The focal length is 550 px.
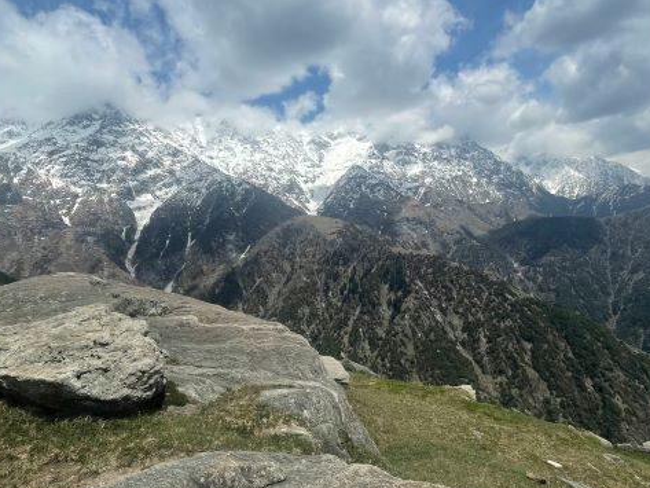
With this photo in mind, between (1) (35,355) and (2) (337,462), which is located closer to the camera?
(2) (337,462)

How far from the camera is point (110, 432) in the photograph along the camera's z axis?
90.4 ft

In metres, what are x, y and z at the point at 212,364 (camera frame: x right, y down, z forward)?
(-7.99, 8.63, 39.87)

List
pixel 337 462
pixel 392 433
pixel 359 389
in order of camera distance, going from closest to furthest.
pixel 337 462
pixel 392 433
pixel 359 389

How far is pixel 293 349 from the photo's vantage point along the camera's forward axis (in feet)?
145

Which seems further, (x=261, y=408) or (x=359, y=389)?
(x=359, y=389)

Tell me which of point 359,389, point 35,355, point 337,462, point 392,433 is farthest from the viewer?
point 359,389

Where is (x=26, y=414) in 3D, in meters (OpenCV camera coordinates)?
(-14.81, 8.49, 28.18)

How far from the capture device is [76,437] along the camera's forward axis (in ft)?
88.6

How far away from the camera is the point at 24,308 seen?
1920 inches

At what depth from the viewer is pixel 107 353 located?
3102 cm

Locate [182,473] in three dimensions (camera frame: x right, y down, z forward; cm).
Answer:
(-565, 911, 2246)

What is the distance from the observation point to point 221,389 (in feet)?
114

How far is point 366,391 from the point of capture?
184ft

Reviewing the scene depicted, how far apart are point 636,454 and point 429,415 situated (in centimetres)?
4134

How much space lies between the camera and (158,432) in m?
27.8

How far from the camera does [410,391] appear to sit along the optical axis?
226 feet

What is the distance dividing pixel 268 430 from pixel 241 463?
238 inches

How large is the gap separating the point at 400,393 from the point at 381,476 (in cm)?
3880

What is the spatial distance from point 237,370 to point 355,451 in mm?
10802

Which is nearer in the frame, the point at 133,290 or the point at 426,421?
the point at 426,421

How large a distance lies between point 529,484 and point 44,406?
2701 cm

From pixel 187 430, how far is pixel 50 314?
2613 cm
